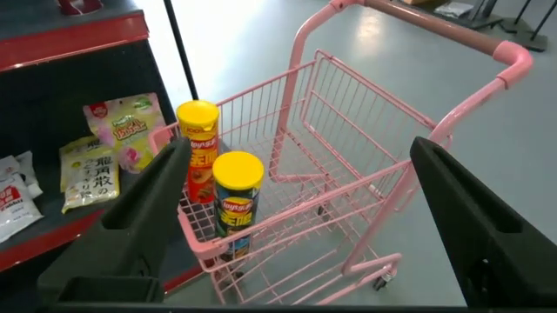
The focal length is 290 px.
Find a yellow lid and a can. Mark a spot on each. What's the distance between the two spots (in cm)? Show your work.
Yellow lid: at (238, 169), depth ~ 37.3 cm
Can: at (197, 111), depth ~ 47.3 cm
Difference in the image plane ~ 12.4 cm
Depth difference = 47.3 - 37.3 = 10.0 cm
Distance = sqrt(difference in the image plane**2 + depth difference**2) = sqrt(12.4**2 + 10.0**2) = 15.9 cm
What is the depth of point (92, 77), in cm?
79.2
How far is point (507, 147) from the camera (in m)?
1.65
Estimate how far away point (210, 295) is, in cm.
105.8
